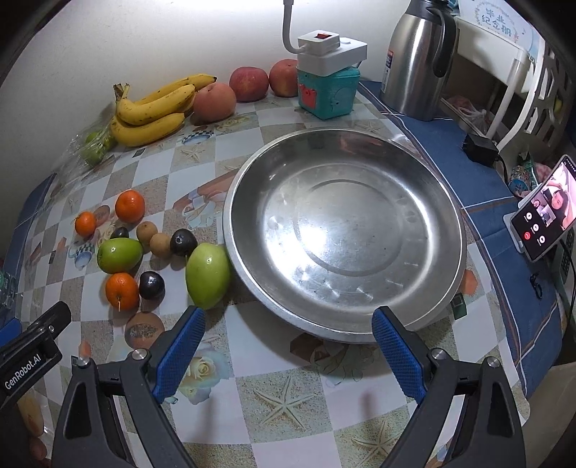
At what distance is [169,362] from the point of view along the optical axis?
0.219 feet

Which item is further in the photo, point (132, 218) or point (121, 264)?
point (132, 218)

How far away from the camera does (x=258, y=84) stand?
31.1 cm

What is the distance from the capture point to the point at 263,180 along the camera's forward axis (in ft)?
0.733

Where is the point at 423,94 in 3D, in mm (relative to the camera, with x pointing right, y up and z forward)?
(252, 284, 276)

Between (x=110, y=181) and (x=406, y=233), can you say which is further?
(x=110, y=181)

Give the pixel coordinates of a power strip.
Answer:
(336, 58)

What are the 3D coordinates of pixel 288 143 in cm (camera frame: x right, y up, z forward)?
(0.2, 11.8, 23.2)

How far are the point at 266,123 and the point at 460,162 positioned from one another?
326 millimetres

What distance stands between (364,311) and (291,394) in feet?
0.300

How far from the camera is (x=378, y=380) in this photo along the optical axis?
146 millimetres

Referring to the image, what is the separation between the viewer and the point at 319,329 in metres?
0.140

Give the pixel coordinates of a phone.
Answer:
(543, 212)

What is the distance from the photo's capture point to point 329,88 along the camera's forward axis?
0.248m

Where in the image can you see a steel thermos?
[419, 58]

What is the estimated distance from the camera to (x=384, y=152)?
235 mm

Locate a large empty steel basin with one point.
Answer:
[345,237]

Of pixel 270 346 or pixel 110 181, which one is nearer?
pixel 270 346

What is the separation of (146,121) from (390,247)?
41.4cm

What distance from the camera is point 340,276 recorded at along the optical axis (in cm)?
19.0

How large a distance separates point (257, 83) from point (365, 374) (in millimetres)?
439
